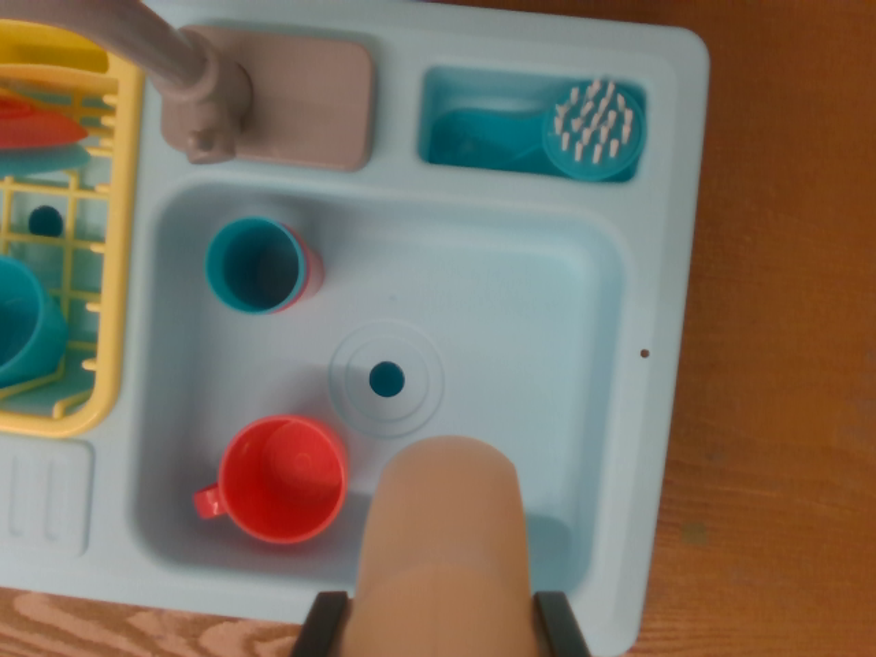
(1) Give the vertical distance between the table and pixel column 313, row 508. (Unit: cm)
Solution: 5.2 centimeters.
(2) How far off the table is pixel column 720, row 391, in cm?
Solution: 0.0 centimeters.
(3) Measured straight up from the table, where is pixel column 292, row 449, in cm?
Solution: 4.2 centimeters.
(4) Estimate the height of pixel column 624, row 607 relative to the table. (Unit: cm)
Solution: 9.9 centimeters.
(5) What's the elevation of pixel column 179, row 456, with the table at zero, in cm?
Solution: 6.0 centimeters.
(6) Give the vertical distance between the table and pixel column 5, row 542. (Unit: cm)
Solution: 9.9 centimeters.
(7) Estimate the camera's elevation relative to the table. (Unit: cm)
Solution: 44.7 centimeters.
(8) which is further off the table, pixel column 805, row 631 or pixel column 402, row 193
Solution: Pixel column 402, row 193.
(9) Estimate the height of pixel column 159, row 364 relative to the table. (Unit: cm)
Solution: 8.4 centimeters.
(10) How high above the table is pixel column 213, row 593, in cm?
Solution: 9.3 centimeters.
